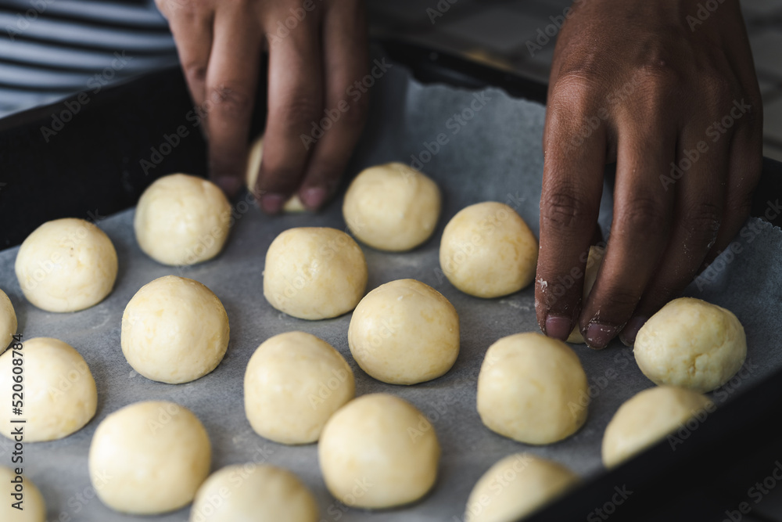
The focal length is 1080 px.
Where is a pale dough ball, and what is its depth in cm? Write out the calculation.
Pixel: (378, 453)
Edges: (317, 451), (439, 453)
Apparent size = √((439 − 317)² + (453 − 451)²) = 122 px
Real size ≈ 4.2 cm
Distance = focal length × real size / apparent size = 1080 × 4.2 / 122 = 37.2 cm
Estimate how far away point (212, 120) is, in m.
0.497
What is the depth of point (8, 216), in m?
0.474
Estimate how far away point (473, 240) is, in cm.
46.9
